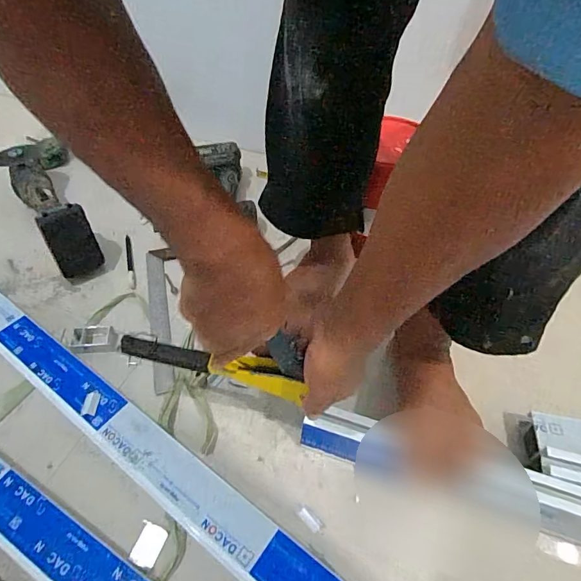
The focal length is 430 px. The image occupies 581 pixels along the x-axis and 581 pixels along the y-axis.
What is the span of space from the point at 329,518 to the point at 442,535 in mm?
125

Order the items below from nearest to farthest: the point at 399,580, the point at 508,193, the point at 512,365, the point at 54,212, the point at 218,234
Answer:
the point at 508,193 → the point at 218,234 → the point at 399,580 → the point at 54,212 → the point at 512,365

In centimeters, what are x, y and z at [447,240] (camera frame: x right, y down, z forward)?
(10.5, -3.4, 30.4)

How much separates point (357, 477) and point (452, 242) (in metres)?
0.344

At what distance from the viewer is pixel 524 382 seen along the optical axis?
2.523 ft

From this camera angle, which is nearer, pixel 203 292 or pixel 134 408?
pixel 203 292

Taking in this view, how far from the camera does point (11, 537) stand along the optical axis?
423 mm

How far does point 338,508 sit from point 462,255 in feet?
1.151

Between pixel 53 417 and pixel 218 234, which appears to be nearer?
pixel 218 234

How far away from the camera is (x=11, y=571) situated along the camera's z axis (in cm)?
43.5

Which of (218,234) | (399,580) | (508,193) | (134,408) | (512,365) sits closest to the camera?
(508,193)

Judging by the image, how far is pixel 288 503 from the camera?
0.508 m

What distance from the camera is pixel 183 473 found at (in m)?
0.490

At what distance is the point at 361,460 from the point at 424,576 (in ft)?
0.425

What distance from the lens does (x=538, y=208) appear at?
0.887 feet

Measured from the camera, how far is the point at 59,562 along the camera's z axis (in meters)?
0.415

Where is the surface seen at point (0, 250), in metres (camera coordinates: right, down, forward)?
(-0.829, -0.114, 1.159)

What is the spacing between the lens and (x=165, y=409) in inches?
23.20

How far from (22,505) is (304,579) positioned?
1.031 ft

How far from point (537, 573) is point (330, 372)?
32.0 cm

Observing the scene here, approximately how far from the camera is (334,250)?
69.8 cm

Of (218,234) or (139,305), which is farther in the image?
(139,305)

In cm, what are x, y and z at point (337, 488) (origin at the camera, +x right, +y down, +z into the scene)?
(5.4, 23.8, 52.1)
